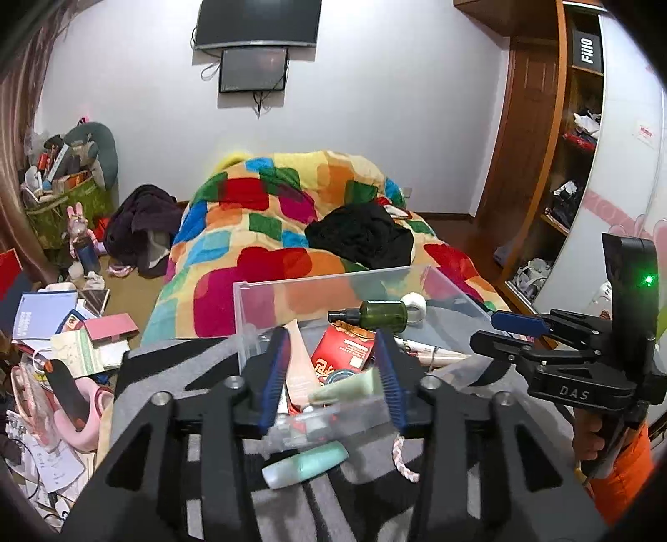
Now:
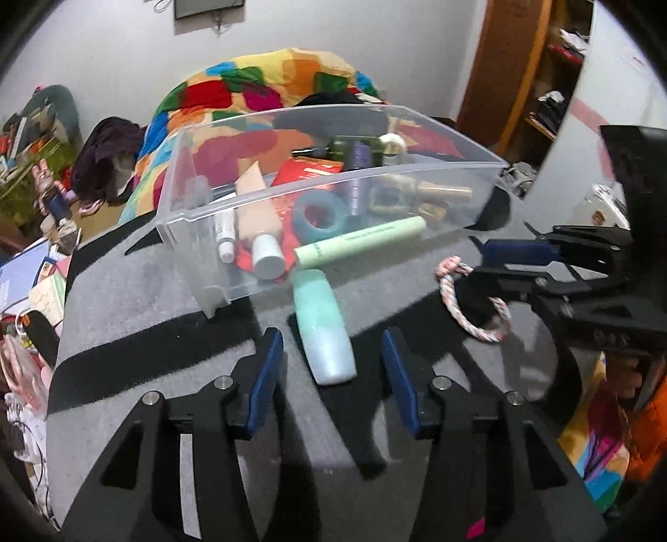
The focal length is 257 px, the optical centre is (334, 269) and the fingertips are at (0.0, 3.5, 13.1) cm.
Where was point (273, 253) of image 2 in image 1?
[322, 429]
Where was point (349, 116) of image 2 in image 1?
[378, 278]
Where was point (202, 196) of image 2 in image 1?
[253, 344]
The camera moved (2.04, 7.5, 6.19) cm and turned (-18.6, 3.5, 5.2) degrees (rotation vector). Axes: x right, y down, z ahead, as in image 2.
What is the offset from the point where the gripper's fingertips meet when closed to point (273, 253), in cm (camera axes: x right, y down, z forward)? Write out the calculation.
In image 1: (322, 429)
Lens distortion: too large to triangulate
Estimated depth ≈ 13.5 cm
Right of the camera = (x - centre x) · depth / focal length = (273 - 334) · 13.5 / 257 = -3.2 cm
Down from the camera = (y - centre y) · depth / focal length = (253 - 269) · 13.5 / 257 = -0.8 cm
Offset = (right, down, depth) - fingertips = (-3.2, -0.8, 13.5) - (0.0, 3.5, 13.1) = (-3.2, -4.3, 0.4) cm
Would the fingertips close on that exact spot? no
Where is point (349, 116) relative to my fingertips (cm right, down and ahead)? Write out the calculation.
In image 1: (378, 278)
Lens distortion: too large to triangulate
Estimated depth ≈ 24.6 cm
Right of the camera ≈ 1.6 cm
Down from the camera ≈ -16.8 cm
Offset = (right, down, depth) - fingertips = (1.6, -16.8, 24.6) - (0.0, 3.5, 13.1) = (1.6, -20.3, 11.5) cm
Would the fingertips close on that exact spot? no
